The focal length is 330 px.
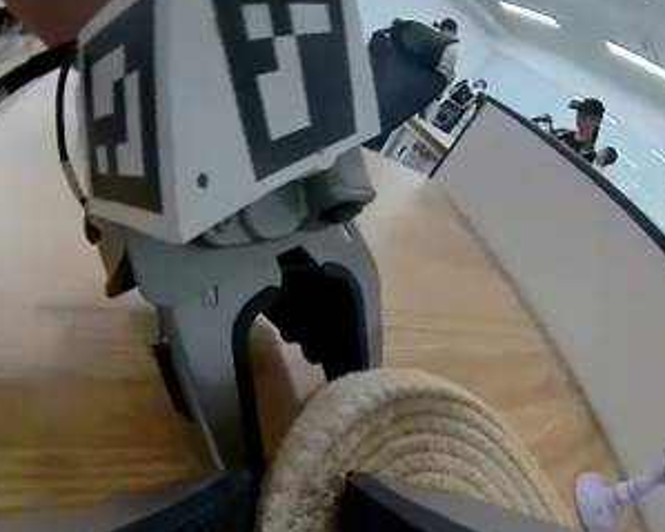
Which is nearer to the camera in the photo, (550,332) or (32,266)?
(32,266)

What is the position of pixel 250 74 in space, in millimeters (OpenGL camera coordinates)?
(-20, 50, -81)

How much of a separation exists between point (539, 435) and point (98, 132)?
455mm

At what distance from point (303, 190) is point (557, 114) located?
570.2 cm

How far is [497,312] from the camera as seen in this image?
49.1 centimetres

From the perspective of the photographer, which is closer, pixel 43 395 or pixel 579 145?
pixel 43 395

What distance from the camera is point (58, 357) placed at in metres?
0.143

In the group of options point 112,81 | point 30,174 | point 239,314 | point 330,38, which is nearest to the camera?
point 112,81

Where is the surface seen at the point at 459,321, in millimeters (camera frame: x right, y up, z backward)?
(159, -67, -406)

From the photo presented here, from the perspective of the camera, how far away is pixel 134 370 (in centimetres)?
16.3

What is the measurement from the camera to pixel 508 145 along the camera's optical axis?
0.705 metres

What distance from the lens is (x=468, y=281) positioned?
51.0cm

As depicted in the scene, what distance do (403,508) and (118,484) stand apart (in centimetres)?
13.3

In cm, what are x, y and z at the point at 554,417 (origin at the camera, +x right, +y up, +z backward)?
(29.6, -18.7, -37.3)

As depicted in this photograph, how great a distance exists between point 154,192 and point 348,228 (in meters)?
0.111

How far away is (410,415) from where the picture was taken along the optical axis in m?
0.126

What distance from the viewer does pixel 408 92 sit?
1324mm

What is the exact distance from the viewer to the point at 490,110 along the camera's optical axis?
755 millimetres

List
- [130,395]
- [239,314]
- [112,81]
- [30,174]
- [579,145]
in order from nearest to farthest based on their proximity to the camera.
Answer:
[112,81] → [239,314] → [130,395] → [30,174] → [579,145]

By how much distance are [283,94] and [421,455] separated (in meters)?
0.137

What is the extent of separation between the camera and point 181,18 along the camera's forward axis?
6.4cm

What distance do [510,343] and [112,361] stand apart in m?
0.473
